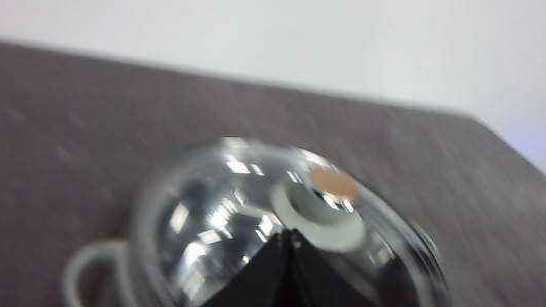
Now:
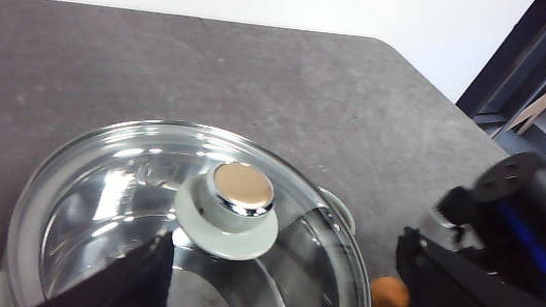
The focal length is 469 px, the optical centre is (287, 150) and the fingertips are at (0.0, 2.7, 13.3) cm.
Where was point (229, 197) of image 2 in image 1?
[321, 189]
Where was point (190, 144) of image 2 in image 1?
[281, 162]
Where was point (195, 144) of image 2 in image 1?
[286, 163]
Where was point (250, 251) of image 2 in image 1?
[337, 243]
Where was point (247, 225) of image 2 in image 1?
[336, 219]
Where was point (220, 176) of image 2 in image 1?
[313, 173]
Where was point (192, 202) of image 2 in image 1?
[288, 200]
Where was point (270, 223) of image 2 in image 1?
[356, 221]
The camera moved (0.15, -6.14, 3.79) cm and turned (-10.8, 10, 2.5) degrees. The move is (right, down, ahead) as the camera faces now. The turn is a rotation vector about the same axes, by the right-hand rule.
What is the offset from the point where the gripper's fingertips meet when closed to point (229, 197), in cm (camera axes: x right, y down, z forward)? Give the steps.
Match in image 1: (321, 189)
Lens distortion: small
With the camera's turn undone = (321, 189) rotated by (10.8, -10, -2.5) degrees = (238, 100)
Shift in y = 100 - 197 = -97 px
Pixels from centre = 100 - 150 = -50 px
Depth = (focal length * move down - pixels from centre * move ahead) / shift = (469 * (-6.14) - (-50) * 3.79) / (-97) = (-2879.66 - (-189.5)) / (-97) = -2690.16 / (-97) = 27.7 cm
Right of the camera = (x - centre x) * depth / focal length = (229 - 287) * 27.7 / 469 = -3.4 cm
Down from the camera = (y - centre y) * depth / focal length = (197 - 150) * 27.7 / 469 = 2.8 cm
Offset = (right, down, depth) - fingertips = (-3.4, 2.8, 27.7) - (0.0, 2.7, 13.3) = (-3.4, 0.1, 14.4) cm
Between the fingers? no
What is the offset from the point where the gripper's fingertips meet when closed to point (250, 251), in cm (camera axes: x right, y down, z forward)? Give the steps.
Match in image 1: (337, 243)
Lens distortion: small
With the camera's turn undone = (337, 243) rotated by (10.8, -10, -2.5) degrees = (257, 153)
Shift in y = 153 - 251 = -98 px
Pixels from centre = 153 - 150 = 3 px
Depth = (focal length * move down - pixels from centre * move ahead) / shift = (469 * (-6.14) - 3 * 3.79) / (-98) = (-2879.66 - 11.37) / (-98) = -2891.03 / (-98) = 29.5 cm
Right of the camera = (x - centre x) * depth / focal length = (250 - 287) * 29.5 / 469 = -2.3 cm
Down from the camera = (y - centre y) * depth / focal length = (251 - 150) * 29.5 / 469 = 6.4 cm
Offset = (right, down, depth) - fingertips = (-2.3, 6.4, 29.5) - (0.0, 2.7, 13.3) = (-2.3, 3.7, 16.2) cm
Between the fingers? no
